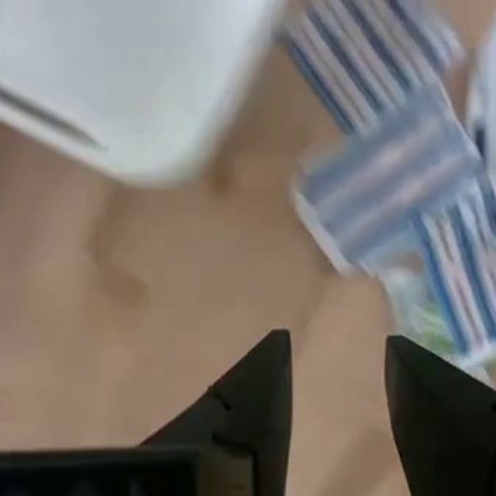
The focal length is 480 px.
* **fingertip plane to the blue-striped packet near <401, 168> (centimeters):** 13.7
* **alignment offset from the gripper's centerline to the blue-striped packet near <401, 168> (centimeters; count right and up as positive):** +3.9, +2.3
